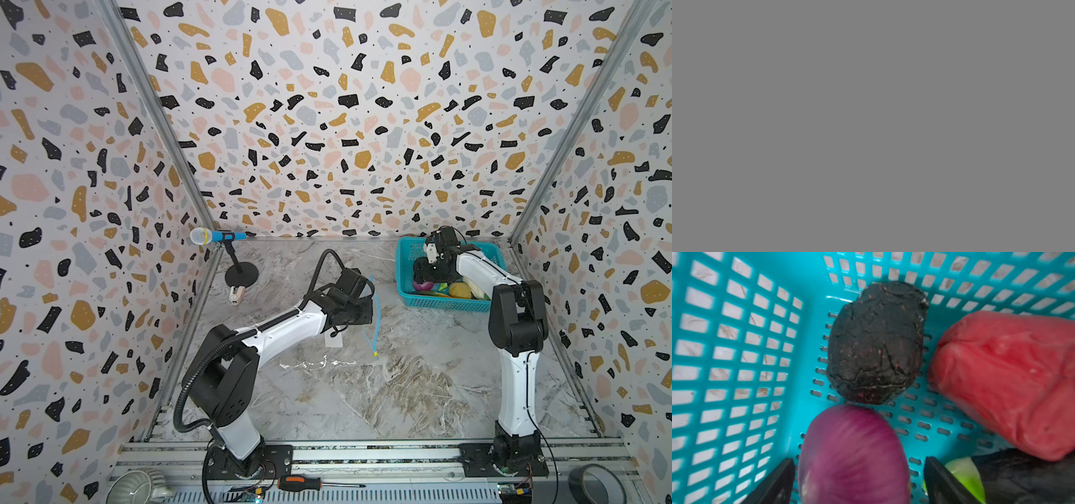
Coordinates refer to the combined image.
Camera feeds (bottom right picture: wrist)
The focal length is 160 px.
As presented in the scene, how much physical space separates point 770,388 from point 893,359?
3.59 inches

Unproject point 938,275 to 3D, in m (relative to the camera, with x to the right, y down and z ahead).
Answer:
(0.039, -0.058, 0.101)

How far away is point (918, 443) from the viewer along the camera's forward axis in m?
0.135

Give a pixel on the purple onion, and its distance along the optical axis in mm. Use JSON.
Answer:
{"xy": [855, 463], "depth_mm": 76}

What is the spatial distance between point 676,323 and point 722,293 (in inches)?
0.87

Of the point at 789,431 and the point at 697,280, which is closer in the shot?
the point at 697,280

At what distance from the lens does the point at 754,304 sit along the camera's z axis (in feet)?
0.292

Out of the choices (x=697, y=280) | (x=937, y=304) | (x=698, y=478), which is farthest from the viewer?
(x=937, y=304)

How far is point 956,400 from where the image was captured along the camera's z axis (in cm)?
10.2

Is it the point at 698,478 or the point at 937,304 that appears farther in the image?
the point at 937,304

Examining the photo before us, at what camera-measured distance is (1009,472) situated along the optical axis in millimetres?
100

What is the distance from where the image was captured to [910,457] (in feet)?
0.446

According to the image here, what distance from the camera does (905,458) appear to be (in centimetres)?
9.2

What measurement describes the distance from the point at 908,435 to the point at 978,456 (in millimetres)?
46

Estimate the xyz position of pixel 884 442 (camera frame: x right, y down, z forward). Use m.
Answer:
(0.005, 0.031, 0.085)

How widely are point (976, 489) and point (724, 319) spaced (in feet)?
0.532

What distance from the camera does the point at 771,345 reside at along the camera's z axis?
0.105 m

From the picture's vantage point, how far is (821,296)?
12.7 centimetres
